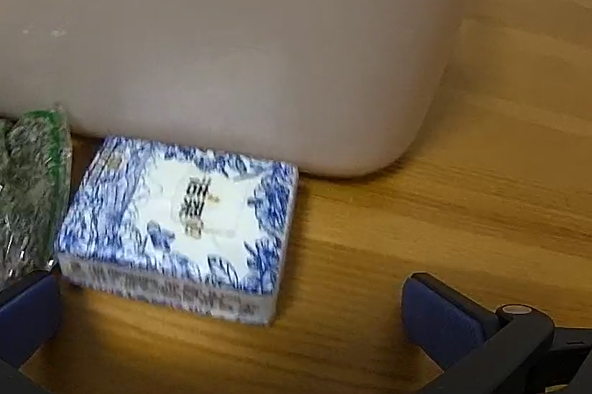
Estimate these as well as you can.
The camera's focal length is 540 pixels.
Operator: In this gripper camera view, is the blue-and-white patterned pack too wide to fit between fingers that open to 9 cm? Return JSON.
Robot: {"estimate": false}
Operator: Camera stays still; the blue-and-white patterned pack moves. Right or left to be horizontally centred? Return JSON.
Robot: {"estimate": "right"}
